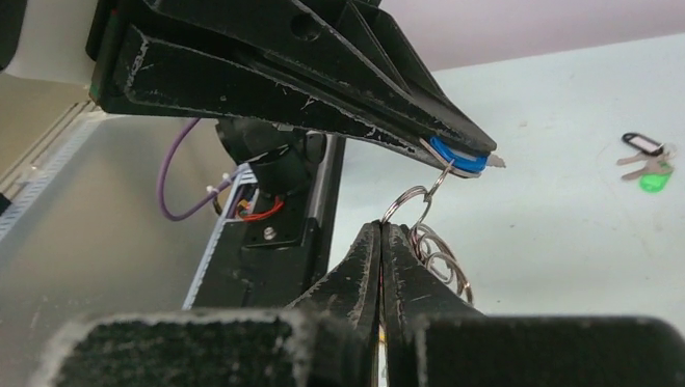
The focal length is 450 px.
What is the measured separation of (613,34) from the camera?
2.268 ft

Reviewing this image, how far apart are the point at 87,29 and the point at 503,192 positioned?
43.6 centimetres

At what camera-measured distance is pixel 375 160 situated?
58.3 cm

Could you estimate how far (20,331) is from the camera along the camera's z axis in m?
0.527

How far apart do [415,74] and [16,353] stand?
0.539m

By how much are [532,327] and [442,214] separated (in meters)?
0.463

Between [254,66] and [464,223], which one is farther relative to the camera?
[464,223]

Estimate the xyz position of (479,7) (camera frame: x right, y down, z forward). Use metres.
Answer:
(0.221, -0.300, 0.693)

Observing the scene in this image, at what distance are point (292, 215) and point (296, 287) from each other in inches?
3.93

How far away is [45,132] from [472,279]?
860mm

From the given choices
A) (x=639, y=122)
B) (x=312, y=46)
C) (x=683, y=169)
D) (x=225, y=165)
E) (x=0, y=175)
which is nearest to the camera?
(x=312, y=46)

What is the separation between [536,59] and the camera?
2.144 ft

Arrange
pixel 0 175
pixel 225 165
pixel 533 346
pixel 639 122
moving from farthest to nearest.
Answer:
pixel 0 175 > pixel 225 165 > pixel 639 122 > pixel 533 346

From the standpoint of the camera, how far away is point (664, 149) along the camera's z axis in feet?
1.517

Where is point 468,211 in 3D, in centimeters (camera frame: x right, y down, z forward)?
(13.8, 1.9, 47.9)

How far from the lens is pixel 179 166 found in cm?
69.2

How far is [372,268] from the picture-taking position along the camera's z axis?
0.101 m

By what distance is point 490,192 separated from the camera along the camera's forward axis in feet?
1.608

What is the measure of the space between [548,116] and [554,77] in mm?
96

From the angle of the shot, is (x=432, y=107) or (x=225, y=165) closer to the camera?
(x=432, y=107)

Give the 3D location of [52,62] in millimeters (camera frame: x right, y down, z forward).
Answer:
(-80, -37, 130)

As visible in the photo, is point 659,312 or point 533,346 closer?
point 533,346

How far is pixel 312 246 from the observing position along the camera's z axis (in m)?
0.499
